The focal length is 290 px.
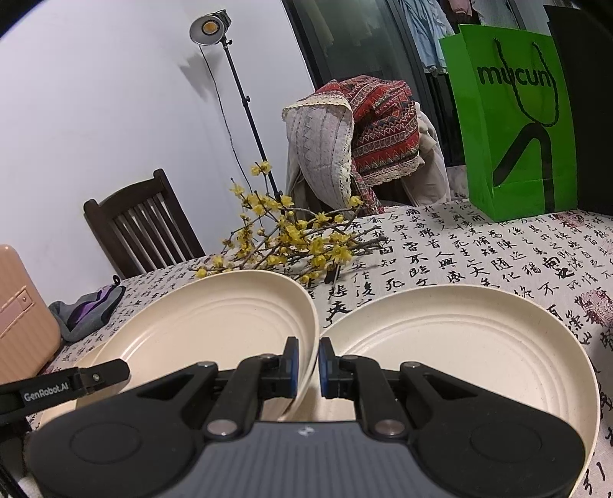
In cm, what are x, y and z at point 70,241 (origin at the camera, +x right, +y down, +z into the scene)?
(-66.0, -9.8, 58.5)

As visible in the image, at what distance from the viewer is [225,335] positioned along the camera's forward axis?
0.20 m

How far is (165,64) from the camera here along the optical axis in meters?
1.03

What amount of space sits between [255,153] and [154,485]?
169.6cm

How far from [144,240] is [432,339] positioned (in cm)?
93.2

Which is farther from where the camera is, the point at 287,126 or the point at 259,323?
the point at 287,126

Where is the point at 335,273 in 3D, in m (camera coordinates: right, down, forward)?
(0.033, -0.004, 0.343)

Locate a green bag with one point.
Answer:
(517, 126)

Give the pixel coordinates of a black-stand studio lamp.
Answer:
[210, 28]

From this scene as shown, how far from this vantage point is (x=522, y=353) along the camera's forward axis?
6.17 inches

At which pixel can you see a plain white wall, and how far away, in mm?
(114, 114), 747 mm

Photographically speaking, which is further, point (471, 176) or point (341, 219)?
point (471, 176)

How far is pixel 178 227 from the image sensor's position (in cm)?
102.4

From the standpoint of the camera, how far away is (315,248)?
1.061ft

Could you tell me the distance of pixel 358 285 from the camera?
0.31 metres

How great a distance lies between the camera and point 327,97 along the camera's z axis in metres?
0.77

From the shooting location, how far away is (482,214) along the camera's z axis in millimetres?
366

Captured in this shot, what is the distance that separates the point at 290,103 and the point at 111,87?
1040 millimetres

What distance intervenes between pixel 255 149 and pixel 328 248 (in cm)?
141.9

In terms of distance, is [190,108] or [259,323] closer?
[259,323]
